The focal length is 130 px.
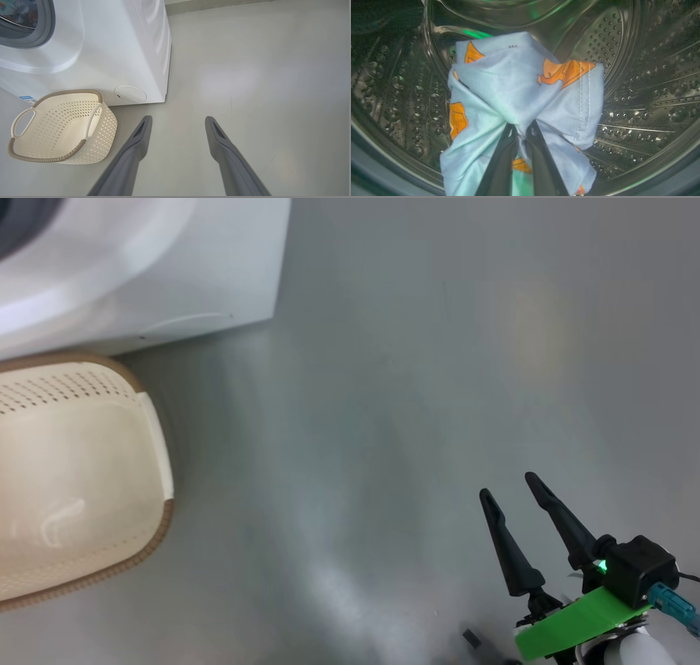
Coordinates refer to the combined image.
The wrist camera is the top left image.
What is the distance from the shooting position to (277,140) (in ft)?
1.234

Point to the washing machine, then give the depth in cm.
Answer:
[109,54], 32.7 cm

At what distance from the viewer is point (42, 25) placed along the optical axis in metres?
0.282

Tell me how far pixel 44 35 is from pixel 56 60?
0.080m

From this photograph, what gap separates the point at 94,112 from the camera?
355 mm

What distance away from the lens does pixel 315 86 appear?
45.1 centimetres

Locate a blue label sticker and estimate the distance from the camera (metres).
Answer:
(26,98), 0.506 metres

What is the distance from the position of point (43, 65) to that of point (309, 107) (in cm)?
82.5

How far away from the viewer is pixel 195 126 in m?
0.448

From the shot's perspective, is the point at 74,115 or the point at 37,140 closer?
the point at 37,140

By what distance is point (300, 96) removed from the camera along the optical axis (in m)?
0.441

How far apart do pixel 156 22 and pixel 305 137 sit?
56.3cm

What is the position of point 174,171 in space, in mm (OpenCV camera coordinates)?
(2, 208, 380)

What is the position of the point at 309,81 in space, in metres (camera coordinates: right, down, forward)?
(0.488, -0.056, 0.465)

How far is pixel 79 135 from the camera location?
0.516 metres

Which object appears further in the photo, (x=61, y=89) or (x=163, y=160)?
(x=61, y=89)

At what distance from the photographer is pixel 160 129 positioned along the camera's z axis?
0.464 m

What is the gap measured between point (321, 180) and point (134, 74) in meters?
0.549

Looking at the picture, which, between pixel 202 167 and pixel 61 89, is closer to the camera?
pixel 202 167

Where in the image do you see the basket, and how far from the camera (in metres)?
(63, 127), 0.530 metres
